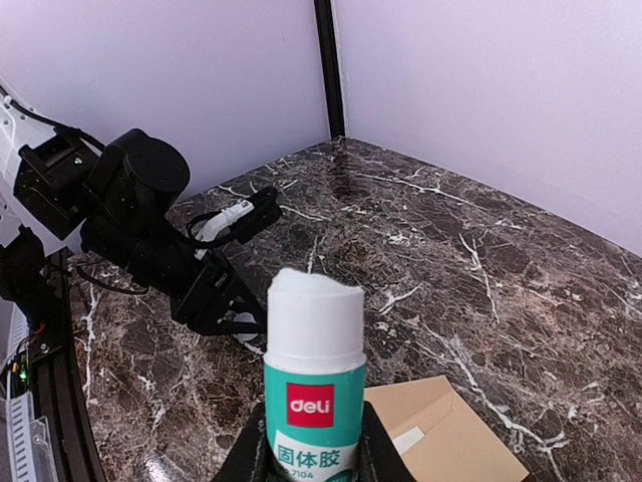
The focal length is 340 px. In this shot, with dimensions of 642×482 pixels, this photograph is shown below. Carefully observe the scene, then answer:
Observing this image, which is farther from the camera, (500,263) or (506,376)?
(500,263)

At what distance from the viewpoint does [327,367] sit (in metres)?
0.07

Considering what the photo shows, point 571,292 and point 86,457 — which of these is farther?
point 571,292

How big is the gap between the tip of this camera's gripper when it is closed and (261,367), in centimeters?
26.1

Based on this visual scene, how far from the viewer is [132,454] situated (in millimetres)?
258

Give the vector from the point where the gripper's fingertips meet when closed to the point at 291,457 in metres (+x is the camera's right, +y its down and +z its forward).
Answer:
(-0.005, -0.005, -0.029)

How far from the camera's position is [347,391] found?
2.67 inches

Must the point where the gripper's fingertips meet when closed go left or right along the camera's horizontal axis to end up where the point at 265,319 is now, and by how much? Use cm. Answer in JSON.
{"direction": "left", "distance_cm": 4.7}

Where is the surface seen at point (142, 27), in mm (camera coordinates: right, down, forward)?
(-320, -406, 511)

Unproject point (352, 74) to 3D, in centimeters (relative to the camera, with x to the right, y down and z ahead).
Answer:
(10.0, -40.7, 76.8)

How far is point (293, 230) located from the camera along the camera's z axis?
1.741 ft

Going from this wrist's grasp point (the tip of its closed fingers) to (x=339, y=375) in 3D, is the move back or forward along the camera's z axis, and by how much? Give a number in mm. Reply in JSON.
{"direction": "back", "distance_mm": 26}

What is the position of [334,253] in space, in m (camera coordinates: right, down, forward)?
(0.032, 0.016, 0.474)

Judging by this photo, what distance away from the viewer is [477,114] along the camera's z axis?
55.6cm

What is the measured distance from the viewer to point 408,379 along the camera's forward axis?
30.4cm

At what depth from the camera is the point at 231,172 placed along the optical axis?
2.523ft

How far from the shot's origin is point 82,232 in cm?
26.4

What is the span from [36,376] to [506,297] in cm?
61.0

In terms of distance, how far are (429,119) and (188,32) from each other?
0.53 meters

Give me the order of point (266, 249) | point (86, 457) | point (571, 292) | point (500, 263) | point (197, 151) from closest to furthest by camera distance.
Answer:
point (86, 457)
point (571, 292)
point (500, 263)
point (266, 249)
point (197, 151)

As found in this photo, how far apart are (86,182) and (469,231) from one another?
48.1 cm

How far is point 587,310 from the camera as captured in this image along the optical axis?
12.54 inches

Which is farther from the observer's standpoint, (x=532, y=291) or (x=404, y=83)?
(x=404, y=83)

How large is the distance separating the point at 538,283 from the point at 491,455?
9.29 inches

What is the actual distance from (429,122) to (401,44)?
173 millimetres

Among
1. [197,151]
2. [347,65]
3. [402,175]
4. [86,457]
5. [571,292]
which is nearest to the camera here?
[86,457]

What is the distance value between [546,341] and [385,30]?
2.130 feet
